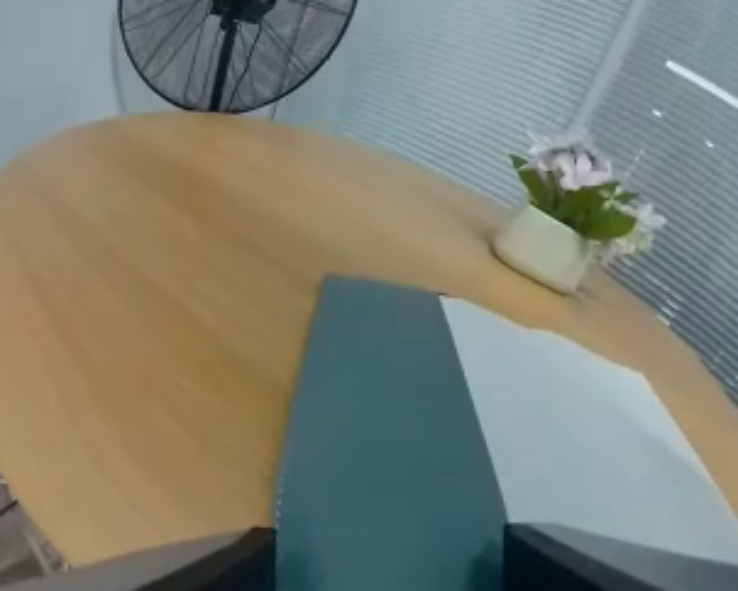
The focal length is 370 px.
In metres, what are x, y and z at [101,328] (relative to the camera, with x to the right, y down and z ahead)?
(-0.119, 0.012, 0.146)

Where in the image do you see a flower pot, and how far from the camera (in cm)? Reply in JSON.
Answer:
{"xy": [570, 235], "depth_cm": 40.4}

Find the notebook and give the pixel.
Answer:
[382, 445]

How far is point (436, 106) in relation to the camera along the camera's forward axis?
3.475 ft

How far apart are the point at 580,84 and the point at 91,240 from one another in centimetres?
106.5

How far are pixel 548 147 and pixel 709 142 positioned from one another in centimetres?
68.2

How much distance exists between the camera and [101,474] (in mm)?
95

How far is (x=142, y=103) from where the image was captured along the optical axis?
1.223 meters

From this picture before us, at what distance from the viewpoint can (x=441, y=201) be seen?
1.961ft

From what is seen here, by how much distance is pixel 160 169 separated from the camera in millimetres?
324

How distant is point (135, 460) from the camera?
0.340 ft

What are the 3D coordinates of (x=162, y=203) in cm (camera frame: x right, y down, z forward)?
(-15.8, -7.3, 26.7)

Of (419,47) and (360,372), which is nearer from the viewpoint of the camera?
(360,372)

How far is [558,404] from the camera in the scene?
8.22 inches

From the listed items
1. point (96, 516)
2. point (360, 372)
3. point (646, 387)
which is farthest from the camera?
point (646, 387)

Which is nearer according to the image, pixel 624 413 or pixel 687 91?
pixel 624 413

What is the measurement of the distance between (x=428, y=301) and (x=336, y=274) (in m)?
0.068

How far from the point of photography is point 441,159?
42.76 inches

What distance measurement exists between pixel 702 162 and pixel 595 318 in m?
0.692
